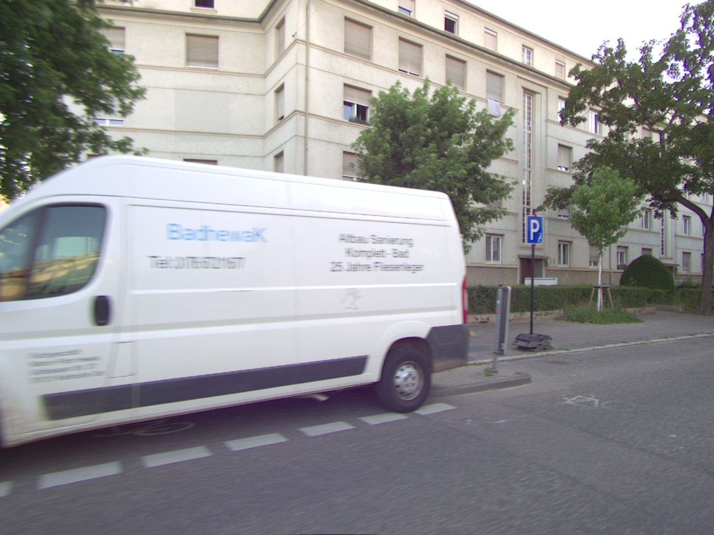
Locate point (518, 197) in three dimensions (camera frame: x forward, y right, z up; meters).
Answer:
(27.21, 9.76, 4.09)

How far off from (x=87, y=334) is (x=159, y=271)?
68cm

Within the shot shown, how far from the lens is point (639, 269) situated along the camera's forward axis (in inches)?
984

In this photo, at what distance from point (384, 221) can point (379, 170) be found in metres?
6.76

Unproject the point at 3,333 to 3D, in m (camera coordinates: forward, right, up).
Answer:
(2.91, -2.43, -0.44)

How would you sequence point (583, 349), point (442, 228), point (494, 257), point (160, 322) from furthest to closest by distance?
1. point (494, 257)
2. point (583, 349)
3. point (442, 228)
4. point (160, 322)

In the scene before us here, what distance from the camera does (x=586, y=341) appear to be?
36.1ft

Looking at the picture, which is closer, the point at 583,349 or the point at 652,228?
the point at 583,349

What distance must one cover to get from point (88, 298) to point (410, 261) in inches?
124

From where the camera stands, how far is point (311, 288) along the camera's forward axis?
13.9ft

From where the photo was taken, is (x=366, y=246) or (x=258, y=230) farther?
(x=366, y=246)

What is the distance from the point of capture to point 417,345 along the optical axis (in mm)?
5215

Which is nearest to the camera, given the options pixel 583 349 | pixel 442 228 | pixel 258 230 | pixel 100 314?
pixel 100 314

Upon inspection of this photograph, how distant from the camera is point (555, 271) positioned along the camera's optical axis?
29.0 metres

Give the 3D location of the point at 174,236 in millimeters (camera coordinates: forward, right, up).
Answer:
(3598, -1525, 248)

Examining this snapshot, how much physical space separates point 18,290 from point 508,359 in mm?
7688

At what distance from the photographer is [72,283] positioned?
3.13m

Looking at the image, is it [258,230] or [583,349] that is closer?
[258,230]

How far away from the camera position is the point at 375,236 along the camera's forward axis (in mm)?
4752

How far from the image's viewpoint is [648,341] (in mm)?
11269

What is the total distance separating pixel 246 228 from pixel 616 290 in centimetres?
2009

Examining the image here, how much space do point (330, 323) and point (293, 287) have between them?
0.53m

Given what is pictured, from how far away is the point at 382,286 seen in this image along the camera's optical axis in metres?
4.73
